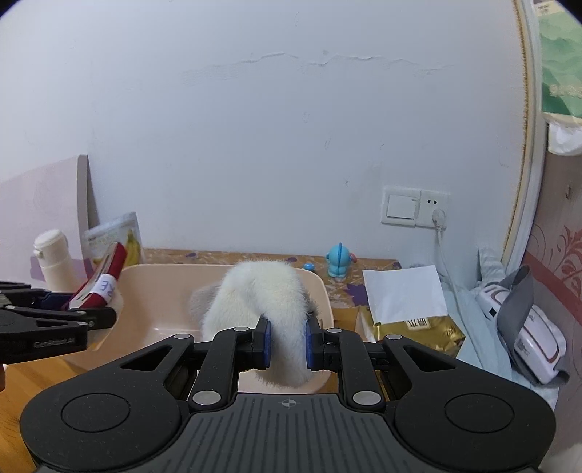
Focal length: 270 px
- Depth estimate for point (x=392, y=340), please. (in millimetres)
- 88 mm
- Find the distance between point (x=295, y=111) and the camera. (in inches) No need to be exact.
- 20 in
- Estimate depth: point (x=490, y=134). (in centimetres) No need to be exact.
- 47 cm
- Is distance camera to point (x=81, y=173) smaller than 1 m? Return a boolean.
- true
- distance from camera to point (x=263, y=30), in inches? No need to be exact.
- 17 in
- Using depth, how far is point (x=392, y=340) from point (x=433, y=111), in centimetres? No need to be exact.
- 59 cm
